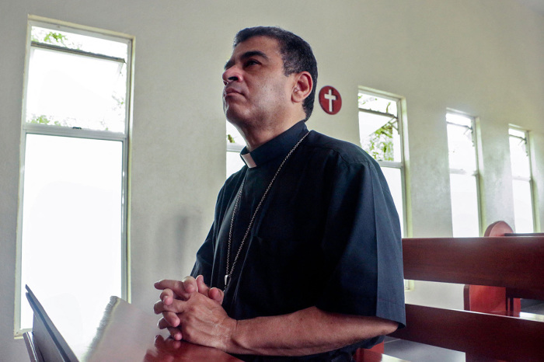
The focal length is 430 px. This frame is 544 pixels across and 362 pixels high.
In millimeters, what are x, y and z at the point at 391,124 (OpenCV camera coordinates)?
(1478, -698, 5344)

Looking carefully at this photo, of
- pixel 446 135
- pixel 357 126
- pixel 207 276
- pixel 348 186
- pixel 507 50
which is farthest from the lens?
pixel 507 50

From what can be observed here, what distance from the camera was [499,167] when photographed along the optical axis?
646 cm

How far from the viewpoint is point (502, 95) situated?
21.9 feet

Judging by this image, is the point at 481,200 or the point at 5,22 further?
the point at 481,200

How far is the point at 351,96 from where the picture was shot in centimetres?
482

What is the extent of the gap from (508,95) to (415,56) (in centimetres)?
225

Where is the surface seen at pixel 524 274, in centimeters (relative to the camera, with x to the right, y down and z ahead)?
(64, 24, 109)

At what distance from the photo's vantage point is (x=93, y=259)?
330 centimetres

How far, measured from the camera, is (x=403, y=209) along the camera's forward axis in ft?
17.3

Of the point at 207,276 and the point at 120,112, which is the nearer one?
the point at 207,276

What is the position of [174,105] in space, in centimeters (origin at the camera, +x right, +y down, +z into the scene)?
(-81, -63, 360)

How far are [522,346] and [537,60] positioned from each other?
25.9 feet

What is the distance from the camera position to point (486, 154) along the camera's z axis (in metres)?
6.28

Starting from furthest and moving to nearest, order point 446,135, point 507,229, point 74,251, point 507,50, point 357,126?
1. point 507,50
2. point 446,135
3. point 357,126
4. point 74,251
5. point 507,229

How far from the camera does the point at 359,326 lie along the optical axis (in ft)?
3.09

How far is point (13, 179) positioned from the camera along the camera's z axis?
9.58ft

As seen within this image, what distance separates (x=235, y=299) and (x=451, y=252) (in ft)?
2.25

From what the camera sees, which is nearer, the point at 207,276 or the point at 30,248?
the point at 207,276

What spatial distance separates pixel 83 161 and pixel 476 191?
206 inches

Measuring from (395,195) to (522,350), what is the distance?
416 centimetres

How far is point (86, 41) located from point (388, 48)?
3.48 m

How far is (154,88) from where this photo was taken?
3.51 meters
